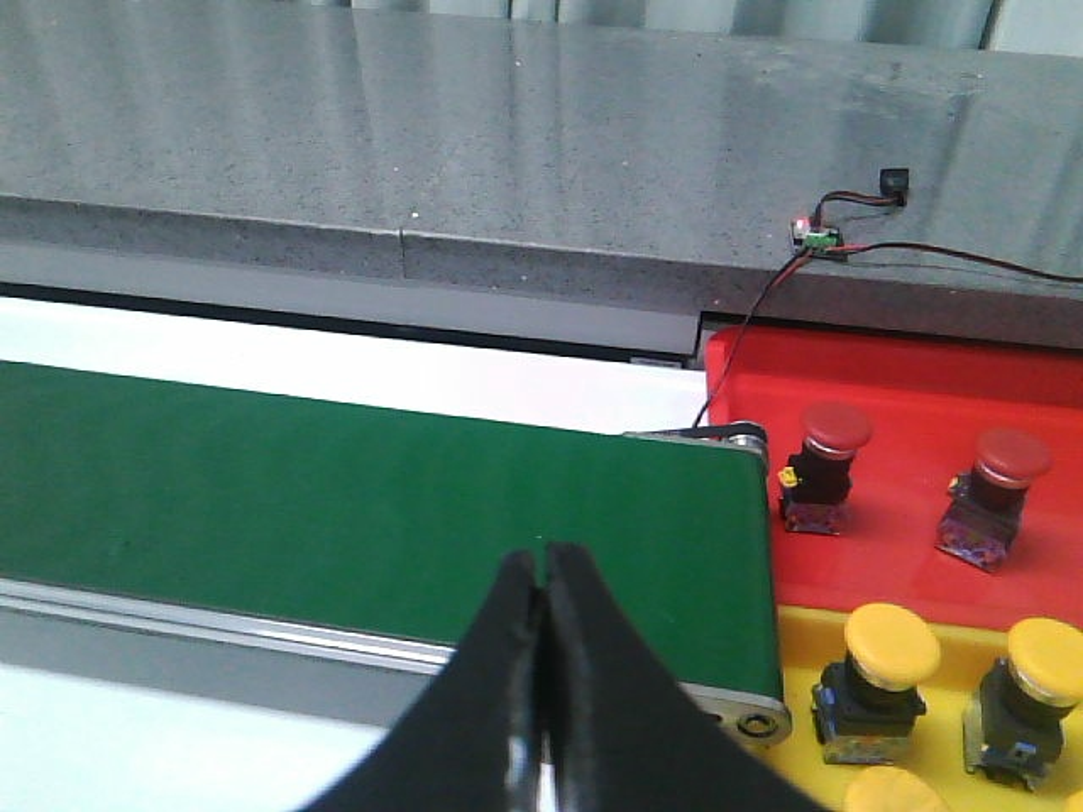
Prompt: If the image were displayed upside down on a monitor, which of the red-capped push button at column 836, row 427 or the yellow button at column 892, row 643 would a viewer see further down the screen?
Response: The red-capped push button.

Prompt: From which side should air be blown at the red plastic tray at column 931, row 396 to move it away from the photo's middle, right or left?
Response: Left.

Prompt: To move the yellow tray at column 809, row 633 farther from the frame's centre, would a right or left pan of the camera help?
Response: Left.

